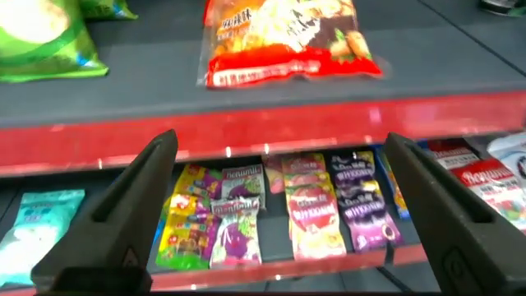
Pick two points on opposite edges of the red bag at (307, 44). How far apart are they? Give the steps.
True size ≈ 16.7 cm
Edge pixels: (202, 44), (367, 44)
Size in pixels = 367 − 202 = 165 px
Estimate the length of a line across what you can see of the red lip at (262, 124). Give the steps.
True size ≈ 3.9 cm
Edge pixels: (261, 109), (264, 151)
Size in pixels = √((264 − 261)² + (151 − 109)²) = 42 px
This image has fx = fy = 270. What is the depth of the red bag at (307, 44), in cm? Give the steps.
Depth = focal length × true size / size in pixels = 270 × 16.7 / 165 = 27.3 cm
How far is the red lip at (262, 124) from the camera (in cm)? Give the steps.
Depth = focal length × true size / size in pixels = 270 × 3.9 / 42 = 25.1 cm
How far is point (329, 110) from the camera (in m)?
0.249
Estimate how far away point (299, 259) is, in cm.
56.7
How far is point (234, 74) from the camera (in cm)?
26.6
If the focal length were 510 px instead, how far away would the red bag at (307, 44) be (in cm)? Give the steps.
Depth = focal length × true size / size in pixels = 510 × 16.7 / 165 = 51.6 cm
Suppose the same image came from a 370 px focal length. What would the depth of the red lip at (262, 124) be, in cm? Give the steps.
Depth = focal length × true size / size in pixels = 370 × 3.9 / 42 = 34.4 cm
